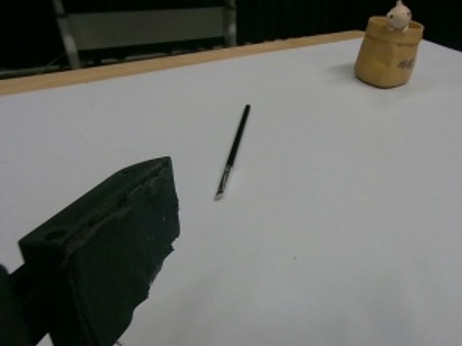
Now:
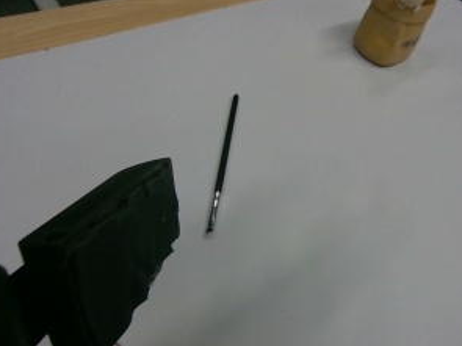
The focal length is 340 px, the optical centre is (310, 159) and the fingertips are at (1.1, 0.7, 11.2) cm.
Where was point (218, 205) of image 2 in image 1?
[228, 180]
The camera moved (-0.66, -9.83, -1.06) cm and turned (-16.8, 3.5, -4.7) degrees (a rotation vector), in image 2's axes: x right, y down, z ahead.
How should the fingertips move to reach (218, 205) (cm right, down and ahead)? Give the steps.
Same point in image 1: (228, 180)
Lens distortion: small
Without the rotation = (228, 180) rotated by (16.8, -3.5, 4.7) degrees = (206, 70)
Shift in y = 70 - 205 = -135 px
Pixels from centre = 70 - 159 = -89 px
Depth = (focal length * move down - pixels from centre * move ahead) / shift = (340 * (-9.83) - (-89) * (-1.06)) / (-135) = (-3342.2 - 94.34) / (-135) = -3436.54 / (-135) = 25.5 cm
Right of the camera = (x - centre x) * depth / focal length = (218 - 310) * 25.5 / 340 = -6.9 cm
Down from the camera = (y - centre y) * depth / focal length = (205 - 159) * 25.5 / 340 = 3.5 cm
Offset = (right, down, depth) - fingertips = (-6.9, 3.5, 25.5) - (1.1, 0.7, 11.2) = (-8.0, 2.8, 14.3) cm
Is that point where the fingertips would close? no
